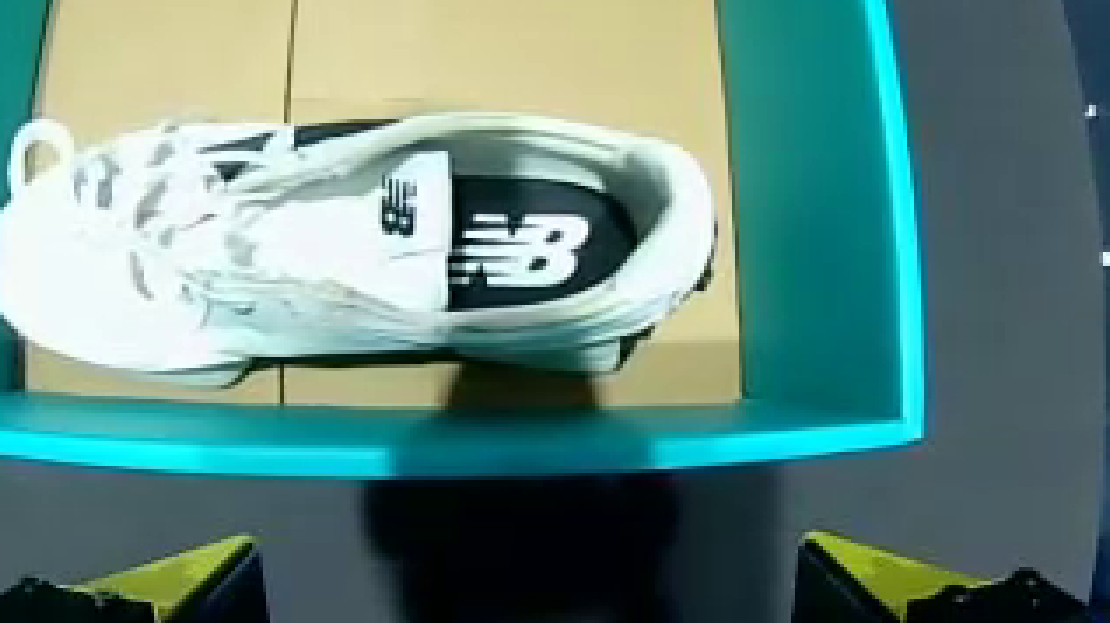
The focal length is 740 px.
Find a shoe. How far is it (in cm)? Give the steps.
Position in the image: (169, 250)
Endpoints: (347, 123), (352, 357)
Size in the image = sqrt((352 - 347)^2 + (357 - 123)^2) = 234 px
Real size: about 7.6 cm
Distance from the camera = focal length * real size / size in the image = 740 * 7.6 / 234 = 24.0 cm
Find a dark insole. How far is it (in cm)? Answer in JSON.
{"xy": [533, 239], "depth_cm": 28.8}
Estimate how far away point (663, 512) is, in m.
0.333
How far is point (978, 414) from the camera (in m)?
0.357
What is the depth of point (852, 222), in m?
0.237
